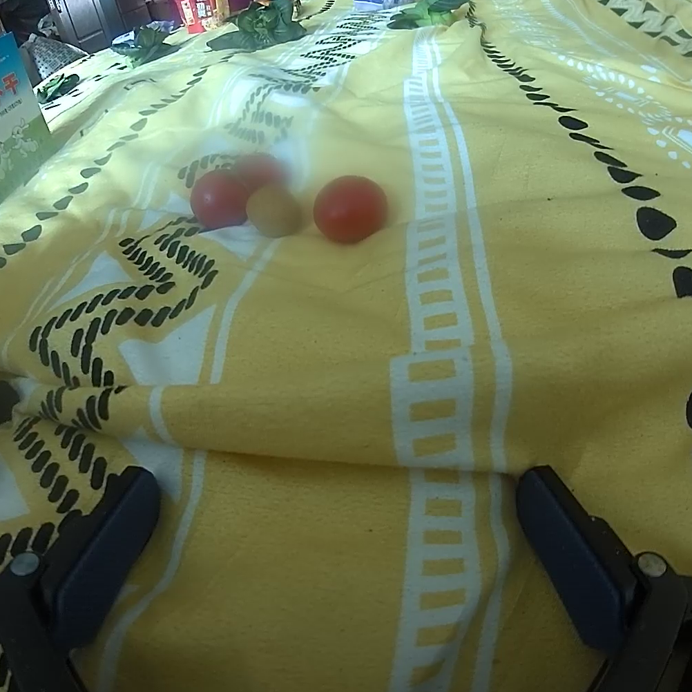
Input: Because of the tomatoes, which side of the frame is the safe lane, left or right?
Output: right
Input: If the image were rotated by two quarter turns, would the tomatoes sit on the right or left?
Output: right
